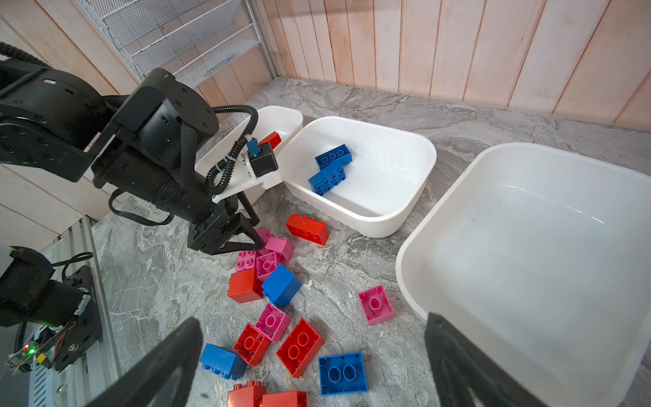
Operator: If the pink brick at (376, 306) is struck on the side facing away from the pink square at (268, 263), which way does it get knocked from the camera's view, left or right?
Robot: Left
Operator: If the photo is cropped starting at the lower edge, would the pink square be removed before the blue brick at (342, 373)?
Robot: No
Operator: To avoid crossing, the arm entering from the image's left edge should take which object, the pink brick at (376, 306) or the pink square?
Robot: The pink square
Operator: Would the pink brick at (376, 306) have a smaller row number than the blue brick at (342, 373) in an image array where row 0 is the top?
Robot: Yes
